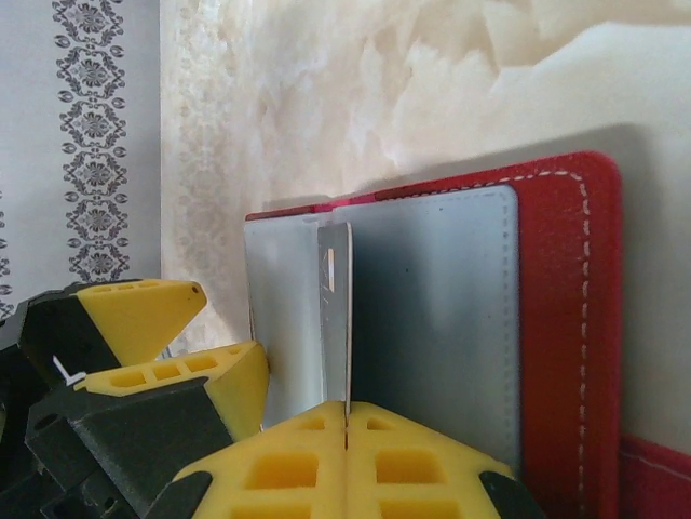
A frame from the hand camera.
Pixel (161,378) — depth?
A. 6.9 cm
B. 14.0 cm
B. 14.0 cm
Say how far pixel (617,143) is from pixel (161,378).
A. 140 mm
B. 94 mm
A. 140 mm
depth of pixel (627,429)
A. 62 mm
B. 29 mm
A. 62 mm
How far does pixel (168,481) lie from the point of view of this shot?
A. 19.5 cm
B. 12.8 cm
B. 12.8 cm
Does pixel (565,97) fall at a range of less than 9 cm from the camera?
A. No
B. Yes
B. Yes
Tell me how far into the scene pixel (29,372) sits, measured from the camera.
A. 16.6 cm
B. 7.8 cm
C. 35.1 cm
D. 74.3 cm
A. 16.6 cm
